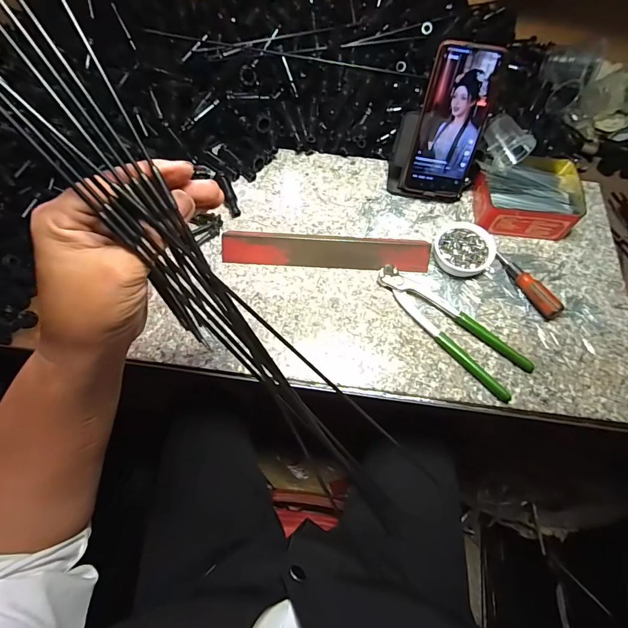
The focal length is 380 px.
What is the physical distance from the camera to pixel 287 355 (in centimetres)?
43.6

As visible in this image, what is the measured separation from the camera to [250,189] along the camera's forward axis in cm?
54.5

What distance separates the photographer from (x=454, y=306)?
46.1 centimetres

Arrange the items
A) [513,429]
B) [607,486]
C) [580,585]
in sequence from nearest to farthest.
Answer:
[607,486], [513,429], [580,585]

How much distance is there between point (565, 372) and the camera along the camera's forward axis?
16.90 inches

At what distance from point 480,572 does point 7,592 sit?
1.107 m

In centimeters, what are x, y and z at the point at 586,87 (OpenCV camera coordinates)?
(41.8, -34.8, 58.1)

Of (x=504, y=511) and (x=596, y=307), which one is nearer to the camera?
(x=596, y=307)

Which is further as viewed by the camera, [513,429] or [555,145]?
[513,429]

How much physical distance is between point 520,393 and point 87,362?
41.4 cm

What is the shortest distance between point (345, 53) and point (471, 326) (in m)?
0.415

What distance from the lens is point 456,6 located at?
0.577 metres

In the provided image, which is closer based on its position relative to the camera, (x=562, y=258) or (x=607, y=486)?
(x=562, y=258)

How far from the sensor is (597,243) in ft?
1.681

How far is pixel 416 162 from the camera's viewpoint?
1.639 ft

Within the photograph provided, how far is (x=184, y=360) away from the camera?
0.431 metres

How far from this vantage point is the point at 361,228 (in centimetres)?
51.7

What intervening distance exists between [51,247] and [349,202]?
40.8cm

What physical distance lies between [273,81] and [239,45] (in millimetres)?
67

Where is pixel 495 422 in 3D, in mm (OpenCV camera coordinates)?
(399, 238, 833)

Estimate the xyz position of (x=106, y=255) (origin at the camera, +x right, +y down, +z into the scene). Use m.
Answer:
(-0.108, -0.030, 0.197)

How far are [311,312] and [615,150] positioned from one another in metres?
0.561

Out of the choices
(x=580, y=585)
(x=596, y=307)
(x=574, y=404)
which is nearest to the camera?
(x=574, y=404)
